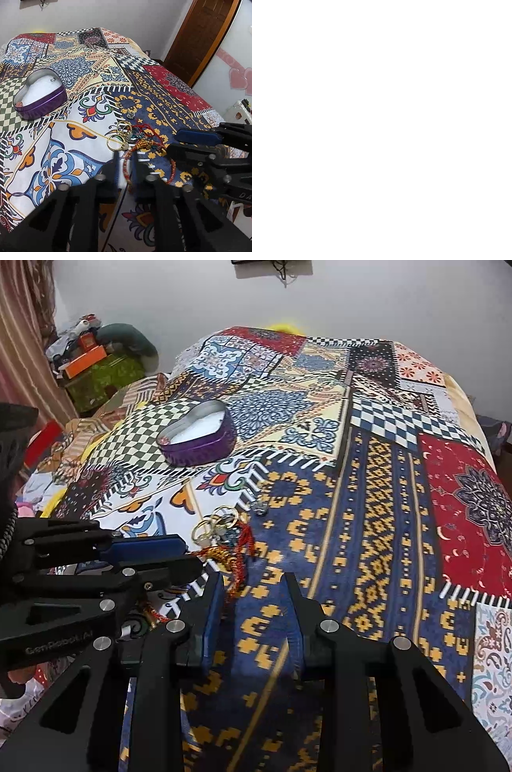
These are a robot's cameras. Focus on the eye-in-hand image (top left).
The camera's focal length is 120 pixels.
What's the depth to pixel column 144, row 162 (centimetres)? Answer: I'd estimate 12.0 centimetres.
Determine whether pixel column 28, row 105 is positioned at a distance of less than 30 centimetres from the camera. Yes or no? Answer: Yes.
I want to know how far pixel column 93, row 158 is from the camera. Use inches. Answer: Pixel column 93, row 158 sits about 4.5 inches away.
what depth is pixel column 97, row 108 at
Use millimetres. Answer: The camera is 153 millimetres from pixel column 97, row 108.
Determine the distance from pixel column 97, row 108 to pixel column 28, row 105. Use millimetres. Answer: My estimate is 112 millimetres.
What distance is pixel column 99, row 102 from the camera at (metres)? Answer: It's 0.159 metres away.
